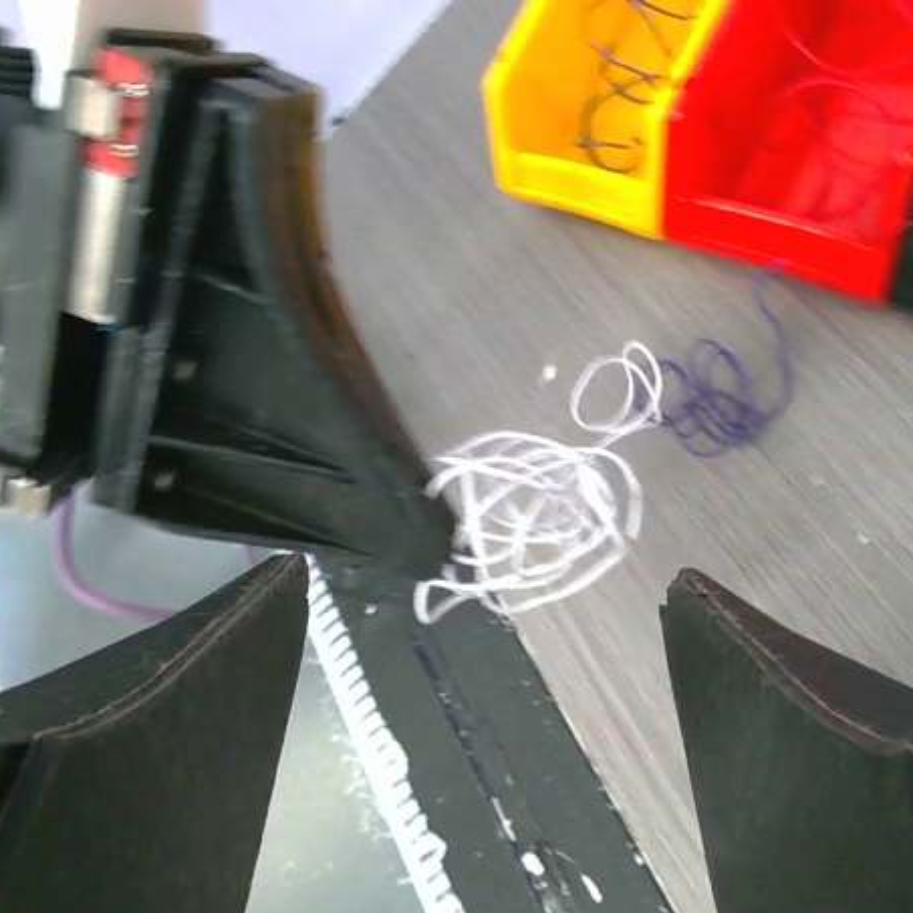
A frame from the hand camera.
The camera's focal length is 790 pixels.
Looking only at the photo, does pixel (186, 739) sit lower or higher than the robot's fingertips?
Lower
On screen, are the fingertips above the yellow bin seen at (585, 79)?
No
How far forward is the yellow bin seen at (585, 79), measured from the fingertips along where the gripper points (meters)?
About 0.419 m
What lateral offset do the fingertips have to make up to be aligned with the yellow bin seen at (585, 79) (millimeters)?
55 mm to the right
